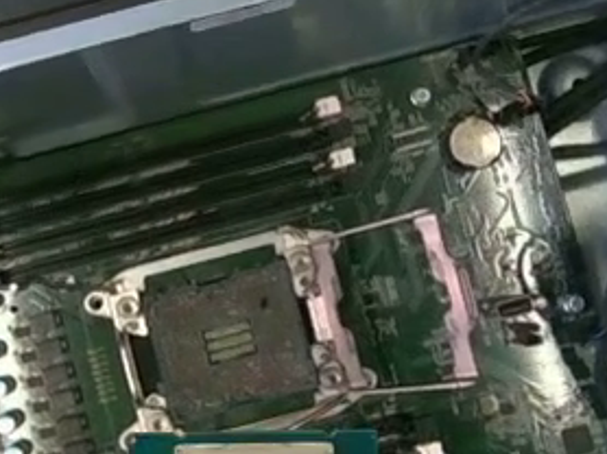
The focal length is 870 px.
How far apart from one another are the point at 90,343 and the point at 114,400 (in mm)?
24

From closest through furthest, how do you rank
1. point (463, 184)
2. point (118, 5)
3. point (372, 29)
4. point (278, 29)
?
point (118, 5)
point (278, 29)
point (372, 29)
point (463, 184)

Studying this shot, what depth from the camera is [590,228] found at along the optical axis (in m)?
0.371

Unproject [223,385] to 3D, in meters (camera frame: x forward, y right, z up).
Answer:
(0.336, -0.031, -0.061)

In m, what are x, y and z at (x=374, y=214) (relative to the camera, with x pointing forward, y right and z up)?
(0.349, 0.027, 0.005)

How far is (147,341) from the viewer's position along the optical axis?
0.335 metres

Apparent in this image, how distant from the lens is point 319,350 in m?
0.340

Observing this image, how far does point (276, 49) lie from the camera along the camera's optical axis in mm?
288

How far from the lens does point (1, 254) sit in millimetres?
330

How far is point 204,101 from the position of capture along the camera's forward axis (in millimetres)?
337

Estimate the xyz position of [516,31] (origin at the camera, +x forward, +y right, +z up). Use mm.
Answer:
(364, 86, 80)

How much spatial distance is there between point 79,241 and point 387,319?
12.5 cm

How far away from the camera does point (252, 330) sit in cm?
33.8

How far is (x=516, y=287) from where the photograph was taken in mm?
353

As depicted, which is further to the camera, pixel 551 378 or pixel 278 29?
pixel 551 378

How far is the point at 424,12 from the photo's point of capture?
11.34 inches

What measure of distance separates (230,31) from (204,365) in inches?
5.52

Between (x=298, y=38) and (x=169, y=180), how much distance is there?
88 millimetres

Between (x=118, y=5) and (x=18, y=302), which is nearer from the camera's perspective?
(x=118, y=5)

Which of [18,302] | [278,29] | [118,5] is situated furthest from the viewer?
[18,302]

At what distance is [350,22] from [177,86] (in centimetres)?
6.4

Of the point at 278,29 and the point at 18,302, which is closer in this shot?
the point at 278,29

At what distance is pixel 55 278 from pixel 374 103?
0.144m
